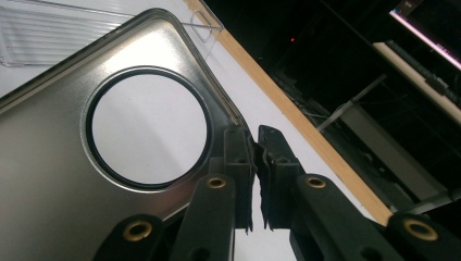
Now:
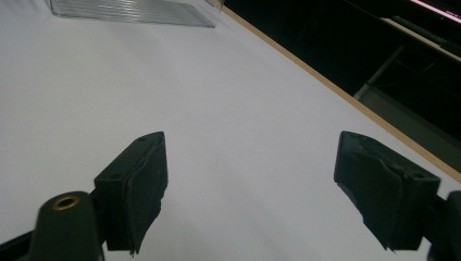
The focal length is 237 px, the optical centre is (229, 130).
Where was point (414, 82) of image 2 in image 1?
[395, 106]
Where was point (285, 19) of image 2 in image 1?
[282, 22]
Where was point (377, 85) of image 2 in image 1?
[362, 101]
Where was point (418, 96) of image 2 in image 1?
[395, 120]
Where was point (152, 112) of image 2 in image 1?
hidden
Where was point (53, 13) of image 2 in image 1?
[1, 62]
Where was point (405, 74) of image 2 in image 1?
[388, 97]
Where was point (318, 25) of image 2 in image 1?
[313, 34]
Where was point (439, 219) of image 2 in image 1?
on the gripper
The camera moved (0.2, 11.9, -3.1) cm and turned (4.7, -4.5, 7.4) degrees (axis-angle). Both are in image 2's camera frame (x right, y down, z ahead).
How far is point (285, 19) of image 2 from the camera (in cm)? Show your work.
Same point in image 1: (282, 22)
Lens distortion: small
Corrected for the turn = (282, 22) rotated by (-4.7, 4.5, -7.4) degrees = (287, 36)
Parallax in y = 36 - 19 = 17 px
Pixels from centre = 36 - 130 = -94 px
Depth = (focal length * move down - pixels from centre * move ahead) / parallax = (237 * 11.9 - (-94) * (-3.1)) / 17 = (2820.3 - 291.4) / 17 = 2528.9 / 17 = 148.8 cm
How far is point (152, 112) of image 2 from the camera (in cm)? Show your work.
Same point in image 1: hidden, so can't triangulate
Depth by eye ~ 22.1 cm
